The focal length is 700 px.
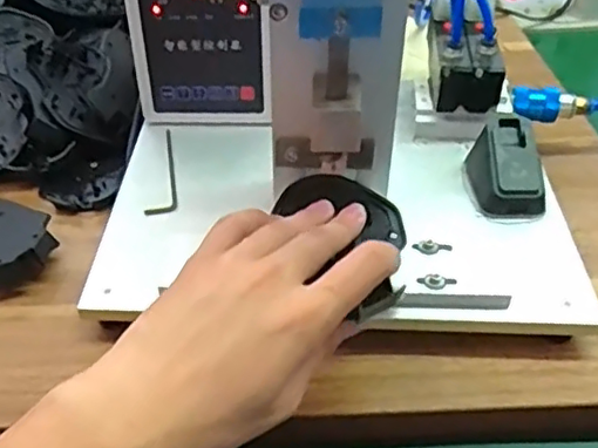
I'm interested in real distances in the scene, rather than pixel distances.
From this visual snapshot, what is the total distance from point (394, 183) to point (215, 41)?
0.173 metres

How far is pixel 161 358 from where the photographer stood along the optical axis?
0.288 meters

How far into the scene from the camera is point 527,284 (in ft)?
1.378

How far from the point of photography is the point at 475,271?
0.423m

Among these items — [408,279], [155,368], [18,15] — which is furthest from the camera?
[18,15]

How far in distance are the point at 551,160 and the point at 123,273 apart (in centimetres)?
34.5

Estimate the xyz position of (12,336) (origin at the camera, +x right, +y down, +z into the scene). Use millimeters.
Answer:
(-181, 71, 423)

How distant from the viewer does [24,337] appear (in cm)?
42.3

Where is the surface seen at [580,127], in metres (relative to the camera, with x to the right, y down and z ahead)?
(0.229, -0.079, 0.596)

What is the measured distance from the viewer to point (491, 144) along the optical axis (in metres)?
0.481

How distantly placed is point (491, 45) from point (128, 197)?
0.920 feet

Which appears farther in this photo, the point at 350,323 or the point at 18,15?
the point at 18,15

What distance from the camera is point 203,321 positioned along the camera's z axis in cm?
29.6

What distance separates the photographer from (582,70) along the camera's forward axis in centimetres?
87.2

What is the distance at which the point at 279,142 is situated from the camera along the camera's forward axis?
16.05 inches

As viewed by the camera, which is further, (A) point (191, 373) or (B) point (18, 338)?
(B) point (18, 338)

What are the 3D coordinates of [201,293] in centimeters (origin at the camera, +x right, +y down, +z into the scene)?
(-4.3, 3.1, 30.3)

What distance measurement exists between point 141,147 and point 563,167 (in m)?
0.328

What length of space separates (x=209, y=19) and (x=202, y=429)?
32.8 cm

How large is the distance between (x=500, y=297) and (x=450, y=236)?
55 millimetres

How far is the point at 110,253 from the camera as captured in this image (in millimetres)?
446

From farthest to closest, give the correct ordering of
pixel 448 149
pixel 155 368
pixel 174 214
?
1. pixel 448 149
2. pixel 174 214
3. pixel 155 368
